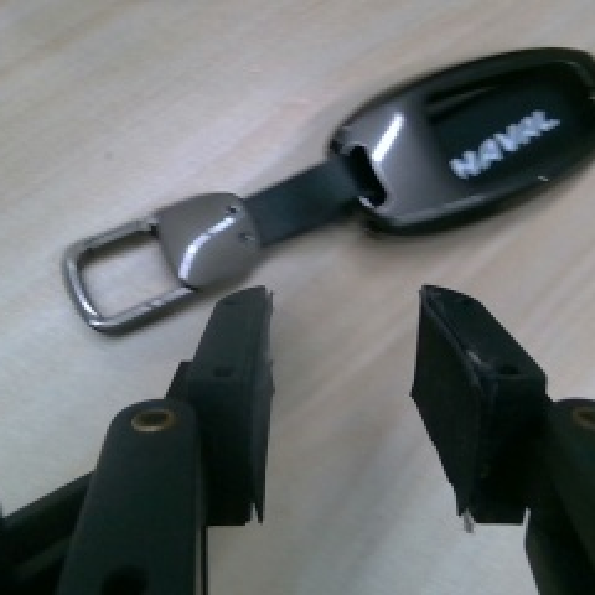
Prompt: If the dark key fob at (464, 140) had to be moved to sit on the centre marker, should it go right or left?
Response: left

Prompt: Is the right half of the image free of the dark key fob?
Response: no

